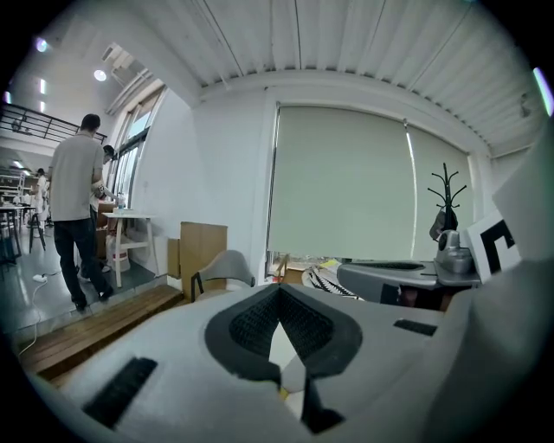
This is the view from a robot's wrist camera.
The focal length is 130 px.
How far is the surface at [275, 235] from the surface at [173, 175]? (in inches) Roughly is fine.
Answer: 60 inches.
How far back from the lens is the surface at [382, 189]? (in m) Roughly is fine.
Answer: 1.17 metres.
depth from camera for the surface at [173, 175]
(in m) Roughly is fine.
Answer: 1.38 metres.
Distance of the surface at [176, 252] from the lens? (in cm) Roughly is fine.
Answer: 133 centimetres.
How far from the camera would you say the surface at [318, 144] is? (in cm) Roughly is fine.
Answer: 128 centimetres.
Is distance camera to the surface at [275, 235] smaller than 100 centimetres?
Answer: No.
